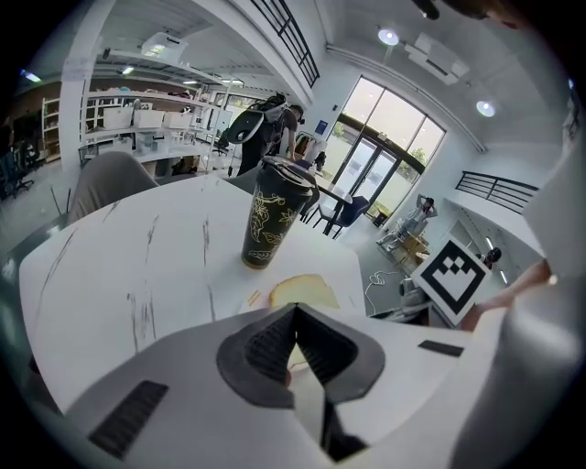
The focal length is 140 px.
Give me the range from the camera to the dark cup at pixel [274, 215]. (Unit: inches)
roughly 7.7 in

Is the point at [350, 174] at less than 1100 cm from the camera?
yes

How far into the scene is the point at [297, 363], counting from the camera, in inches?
roughly 6.3 in

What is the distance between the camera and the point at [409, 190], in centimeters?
roughly 374.8 cm

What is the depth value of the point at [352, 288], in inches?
roughly 13.9 in

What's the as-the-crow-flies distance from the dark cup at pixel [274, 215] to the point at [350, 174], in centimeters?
roughly 501.0 cm

